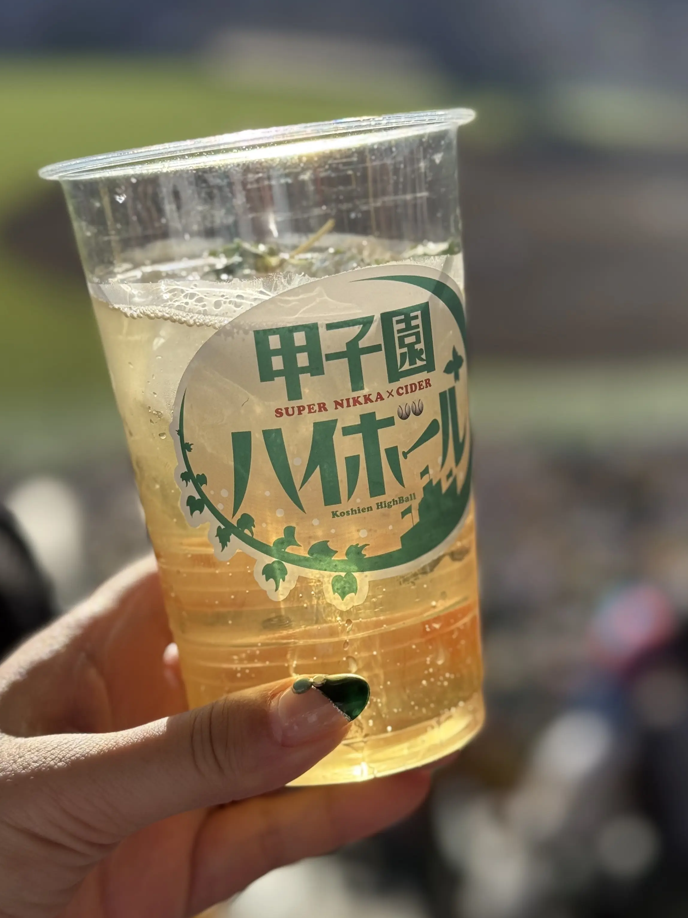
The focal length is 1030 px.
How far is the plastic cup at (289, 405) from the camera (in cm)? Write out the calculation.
Edges: (255, 130), (336, 782)
True size ≈ 13.2 cm
Size in the image = sqrt((336 - 255)^2 + (782 - 130)^2) = 657 px
Distance from the camera = focal length * true size / size in the image = 1030 * 13.2 / 657 = 20.7 cm
